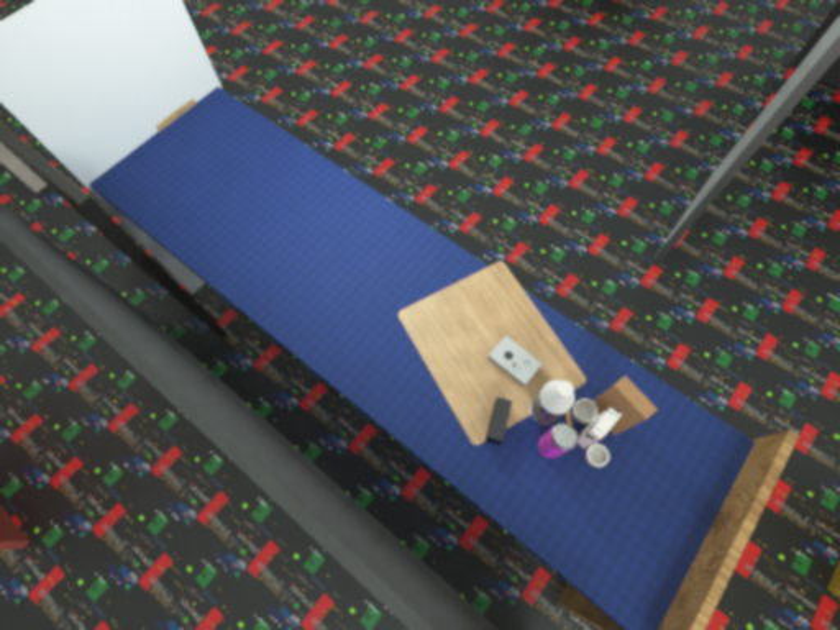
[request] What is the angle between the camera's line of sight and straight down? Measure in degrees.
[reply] 24°
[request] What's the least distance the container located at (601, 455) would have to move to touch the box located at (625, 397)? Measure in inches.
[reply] 1.9 in
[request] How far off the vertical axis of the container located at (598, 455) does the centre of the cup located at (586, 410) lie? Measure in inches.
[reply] 3.8 in
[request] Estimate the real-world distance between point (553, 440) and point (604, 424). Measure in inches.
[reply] 4.6 in
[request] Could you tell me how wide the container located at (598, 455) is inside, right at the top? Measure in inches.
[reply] 1.6 in
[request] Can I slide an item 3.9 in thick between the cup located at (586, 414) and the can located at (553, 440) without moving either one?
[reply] no
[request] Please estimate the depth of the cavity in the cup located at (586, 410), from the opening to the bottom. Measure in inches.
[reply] 1.6 in
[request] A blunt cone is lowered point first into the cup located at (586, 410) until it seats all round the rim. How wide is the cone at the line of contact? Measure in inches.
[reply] 1.9 in
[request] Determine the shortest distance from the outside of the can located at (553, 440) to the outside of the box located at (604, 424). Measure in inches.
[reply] 1.3 in
